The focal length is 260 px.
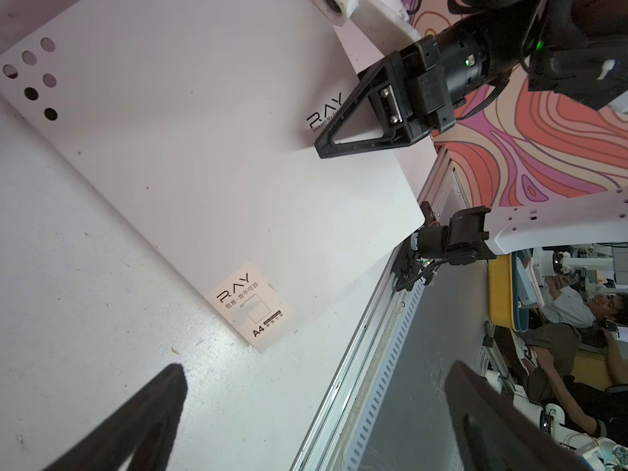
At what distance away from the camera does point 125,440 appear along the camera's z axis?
66mm

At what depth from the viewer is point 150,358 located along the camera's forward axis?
0.788ft

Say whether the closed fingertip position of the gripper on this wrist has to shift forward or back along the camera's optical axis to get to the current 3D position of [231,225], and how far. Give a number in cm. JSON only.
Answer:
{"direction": "forward", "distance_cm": 16.4}

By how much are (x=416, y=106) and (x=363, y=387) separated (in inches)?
15.51

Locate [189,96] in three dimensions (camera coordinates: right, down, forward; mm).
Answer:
(-106, -111, 222)

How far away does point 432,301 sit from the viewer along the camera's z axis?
1.972 ft

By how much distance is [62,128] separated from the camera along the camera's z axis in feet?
0.669

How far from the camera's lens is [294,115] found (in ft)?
0.809

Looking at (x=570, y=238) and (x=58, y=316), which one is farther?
(x=570, y=238)

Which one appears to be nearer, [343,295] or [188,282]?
[188,282]

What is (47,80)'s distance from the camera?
19.9 cm

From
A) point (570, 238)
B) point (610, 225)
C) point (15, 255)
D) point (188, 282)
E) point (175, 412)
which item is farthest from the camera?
point (570, 238)

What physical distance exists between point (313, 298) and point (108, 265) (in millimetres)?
202

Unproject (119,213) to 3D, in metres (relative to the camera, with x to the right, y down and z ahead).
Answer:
(-0.170, -0.018, 0.228)

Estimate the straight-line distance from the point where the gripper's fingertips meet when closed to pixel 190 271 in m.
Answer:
0.204

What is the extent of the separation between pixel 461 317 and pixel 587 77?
0.603 metres

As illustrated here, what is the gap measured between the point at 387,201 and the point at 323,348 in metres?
0.217

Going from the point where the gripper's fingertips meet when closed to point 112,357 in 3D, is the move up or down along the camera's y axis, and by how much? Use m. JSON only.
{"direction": "down", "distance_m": 0.047}

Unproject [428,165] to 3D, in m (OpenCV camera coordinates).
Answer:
(0.278, -0.160, 0.638)

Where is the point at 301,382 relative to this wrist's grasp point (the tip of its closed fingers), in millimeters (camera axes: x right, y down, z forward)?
(-15, 133, 258)

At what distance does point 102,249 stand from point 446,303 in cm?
67.6

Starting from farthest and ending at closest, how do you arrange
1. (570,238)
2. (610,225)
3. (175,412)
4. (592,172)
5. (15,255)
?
(592,172) → (570,238) → (610,225) → (15,255) → (175,412)

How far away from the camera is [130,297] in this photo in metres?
0.232

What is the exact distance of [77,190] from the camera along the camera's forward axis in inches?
8.31

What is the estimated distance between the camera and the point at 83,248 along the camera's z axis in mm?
212

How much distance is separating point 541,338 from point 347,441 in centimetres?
186.1

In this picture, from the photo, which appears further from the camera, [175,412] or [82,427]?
[82,427]
